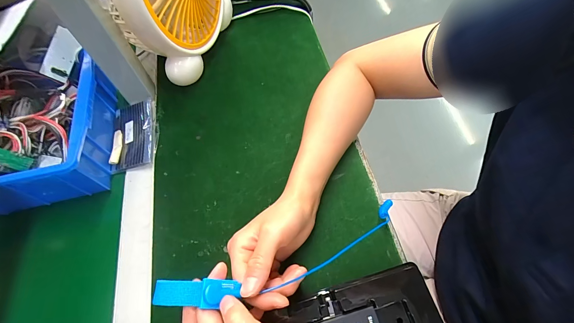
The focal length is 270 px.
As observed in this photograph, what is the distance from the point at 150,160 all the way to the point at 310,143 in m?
0.233

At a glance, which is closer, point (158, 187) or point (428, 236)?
point (158, 187)

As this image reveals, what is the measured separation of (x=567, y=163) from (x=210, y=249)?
35.0cm

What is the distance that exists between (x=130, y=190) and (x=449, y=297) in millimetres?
480

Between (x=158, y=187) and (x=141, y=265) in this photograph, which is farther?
(x=158, y=187)

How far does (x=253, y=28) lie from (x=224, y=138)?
0.260 m

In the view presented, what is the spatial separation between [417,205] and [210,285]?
39.9cm

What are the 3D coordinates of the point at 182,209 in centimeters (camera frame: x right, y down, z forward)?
(-14.0, 6.4, 36.3)

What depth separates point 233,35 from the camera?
1.759 feet

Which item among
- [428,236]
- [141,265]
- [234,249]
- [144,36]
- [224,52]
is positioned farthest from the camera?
[224,52]

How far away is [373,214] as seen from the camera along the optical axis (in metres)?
0.349

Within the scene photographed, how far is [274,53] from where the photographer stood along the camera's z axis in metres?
0.498

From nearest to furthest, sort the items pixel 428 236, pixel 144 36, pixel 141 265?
pixel 141 265, pixel 144 36, pixel 428 236

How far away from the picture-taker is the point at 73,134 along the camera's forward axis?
1.078 feet

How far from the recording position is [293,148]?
15.74 inches

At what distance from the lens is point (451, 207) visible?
475mm

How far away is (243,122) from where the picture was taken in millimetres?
427

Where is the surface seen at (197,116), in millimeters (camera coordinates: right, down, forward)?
(-142, -71, 434)

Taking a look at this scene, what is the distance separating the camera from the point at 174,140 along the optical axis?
16.30 inches

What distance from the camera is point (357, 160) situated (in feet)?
1.278

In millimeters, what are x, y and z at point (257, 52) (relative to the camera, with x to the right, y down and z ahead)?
(-56, -203, 507)

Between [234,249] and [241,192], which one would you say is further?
[241,192]

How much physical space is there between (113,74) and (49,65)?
0.075 meters
